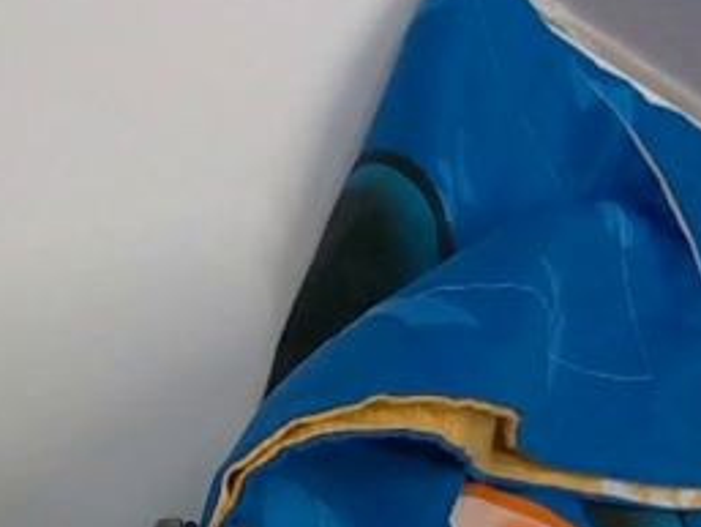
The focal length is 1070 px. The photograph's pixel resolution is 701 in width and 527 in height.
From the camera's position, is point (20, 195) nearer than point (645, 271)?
Yes

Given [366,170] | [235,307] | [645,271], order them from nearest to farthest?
1. [235,307]
2. [366,170]
3. [645,271]

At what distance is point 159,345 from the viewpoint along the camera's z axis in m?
0.339

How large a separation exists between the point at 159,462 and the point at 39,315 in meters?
0.058

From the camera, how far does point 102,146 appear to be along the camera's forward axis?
1.215 ft

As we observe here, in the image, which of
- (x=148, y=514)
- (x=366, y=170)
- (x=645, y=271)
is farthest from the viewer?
(x=645, y=271)

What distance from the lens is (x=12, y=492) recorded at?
28.2cm

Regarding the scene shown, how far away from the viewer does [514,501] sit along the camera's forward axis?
15.36 inches

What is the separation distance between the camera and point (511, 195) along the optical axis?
18.64 inches

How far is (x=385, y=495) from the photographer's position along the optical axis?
0.333m

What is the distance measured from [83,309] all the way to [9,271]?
0.082ft

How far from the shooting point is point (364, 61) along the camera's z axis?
0.491 m

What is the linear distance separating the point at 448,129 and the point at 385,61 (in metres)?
0.062

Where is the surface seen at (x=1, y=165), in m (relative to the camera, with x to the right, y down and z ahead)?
(-0.112, -0.031, 0.340)

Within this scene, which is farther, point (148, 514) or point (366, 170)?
point (366, 170)

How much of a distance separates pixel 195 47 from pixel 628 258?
0.215 m

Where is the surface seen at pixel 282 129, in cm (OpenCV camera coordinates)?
(-2.8, -5.1, 43.2)

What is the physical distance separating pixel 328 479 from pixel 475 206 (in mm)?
169

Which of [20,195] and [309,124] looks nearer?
[20,195]

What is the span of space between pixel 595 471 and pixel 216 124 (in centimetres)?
19.7

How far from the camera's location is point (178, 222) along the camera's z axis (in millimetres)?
372

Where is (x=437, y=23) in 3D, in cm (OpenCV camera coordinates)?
(3.7, -10.3, 49.3)

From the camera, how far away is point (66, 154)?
35.9cm
